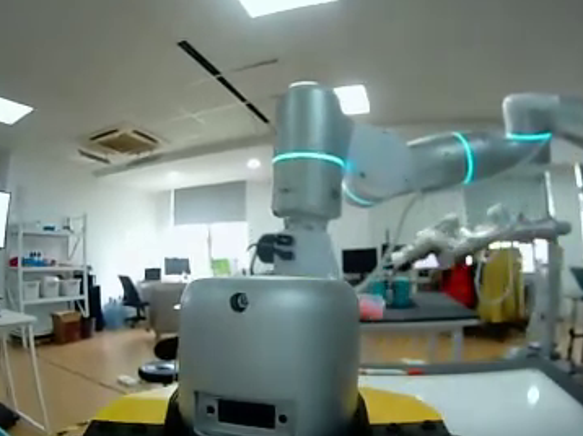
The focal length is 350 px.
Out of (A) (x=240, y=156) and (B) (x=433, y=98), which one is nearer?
(B) (x=433, y=98)

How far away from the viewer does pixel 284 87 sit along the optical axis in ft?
10.092

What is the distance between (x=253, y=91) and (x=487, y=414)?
317.4 cm

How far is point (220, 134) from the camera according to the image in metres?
4.145

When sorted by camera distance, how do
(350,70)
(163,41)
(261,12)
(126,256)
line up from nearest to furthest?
(261,12) → (163,41) → (350,70) → (126,256)

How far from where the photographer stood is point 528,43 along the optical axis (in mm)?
2028

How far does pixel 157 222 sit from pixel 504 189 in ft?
18.882

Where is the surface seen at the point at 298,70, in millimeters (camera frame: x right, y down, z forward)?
(74, -1281, 2805)

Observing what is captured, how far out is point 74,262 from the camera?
4.392m

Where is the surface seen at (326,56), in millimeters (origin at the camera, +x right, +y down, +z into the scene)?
(294, -1318, 2577)

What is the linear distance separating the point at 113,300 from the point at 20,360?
2.479 metres

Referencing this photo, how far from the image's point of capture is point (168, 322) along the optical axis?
4.123m

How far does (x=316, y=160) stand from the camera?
0.441 m

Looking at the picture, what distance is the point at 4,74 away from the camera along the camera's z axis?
1.984m

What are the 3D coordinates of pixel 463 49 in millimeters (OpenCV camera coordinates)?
(1404, -1391, 2322)

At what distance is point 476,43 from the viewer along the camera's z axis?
221.1 cm

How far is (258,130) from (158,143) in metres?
1.335

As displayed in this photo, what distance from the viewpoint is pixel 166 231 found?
224.81 inches

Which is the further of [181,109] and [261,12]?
[181,109]

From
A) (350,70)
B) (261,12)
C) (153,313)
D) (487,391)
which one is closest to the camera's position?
(487,391)

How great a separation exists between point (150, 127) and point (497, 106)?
3.961m

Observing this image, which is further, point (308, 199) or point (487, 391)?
point (487, 391)

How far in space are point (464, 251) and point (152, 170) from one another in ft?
15.132
